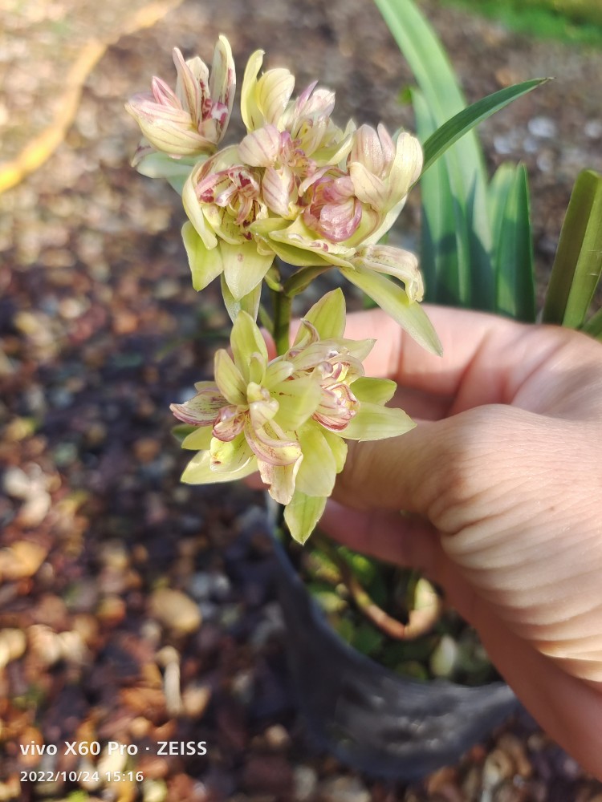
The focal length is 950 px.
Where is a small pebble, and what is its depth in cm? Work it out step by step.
Position in the image: (175, 610)
Opposite edges: (152, 594), (198, 627)
Span in pixels = sqrt((198 - 152)**2 + (627 - 594)**2) = 57 px
Physical span ~ 3.1 cm
Distance from the camera = focal length * physical span / span in pixels = 950 * 3.1 / 57 = 51.7 cm
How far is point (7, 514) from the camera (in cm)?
54.3
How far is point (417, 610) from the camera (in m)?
0.465
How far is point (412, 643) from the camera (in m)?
0.461
